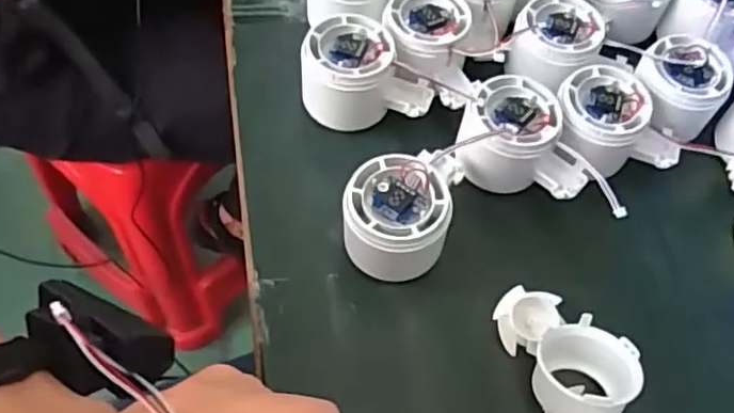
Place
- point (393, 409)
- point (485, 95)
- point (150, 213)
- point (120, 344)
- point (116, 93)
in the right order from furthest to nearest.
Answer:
1. point (150, 213)
2. point (116, 93)
3. point (485, 95)
4. point (393, 409)
5. point (120, 344)

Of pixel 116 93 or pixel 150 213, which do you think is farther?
pixel 150 213

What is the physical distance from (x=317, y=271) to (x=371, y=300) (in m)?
0.036

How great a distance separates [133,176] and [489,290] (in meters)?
0.552

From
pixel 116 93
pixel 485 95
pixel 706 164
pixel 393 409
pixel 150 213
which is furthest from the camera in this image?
pixel 150 213

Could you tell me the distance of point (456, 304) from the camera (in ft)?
1.265

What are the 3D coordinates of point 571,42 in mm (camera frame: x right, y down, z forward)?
(134, -107, 438)

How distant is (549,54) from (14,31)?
0.459m

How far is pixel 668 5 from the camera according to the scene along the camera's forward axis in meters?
0.476

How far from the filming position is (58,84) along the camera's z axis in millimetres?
628

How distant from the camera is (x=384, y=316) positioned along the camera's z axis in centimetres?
38.2

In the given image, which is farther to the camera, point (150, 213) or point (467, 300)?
point (150, 213)

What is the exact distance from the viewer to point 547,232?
462 mm

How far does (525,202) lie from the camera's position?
1.473ft

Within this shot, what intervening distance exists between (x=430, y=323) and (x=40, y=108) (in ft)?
1.468

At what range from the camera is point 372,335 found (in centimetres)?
37.7

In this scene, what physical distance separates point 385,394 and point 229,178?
625mm

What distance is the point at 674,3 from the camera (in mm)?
475

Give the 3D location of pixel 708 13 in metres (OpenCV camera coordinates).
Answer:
(0.237, -0.133, 0.462)

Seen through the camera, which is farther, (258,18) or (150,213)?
(150,213)

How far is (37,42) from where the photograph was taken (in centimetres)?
60.8

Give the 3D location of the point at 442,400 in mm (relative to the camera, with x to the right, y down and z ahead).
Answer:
(41, 107, 357)

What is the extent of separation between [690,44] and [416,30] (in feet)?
0.595
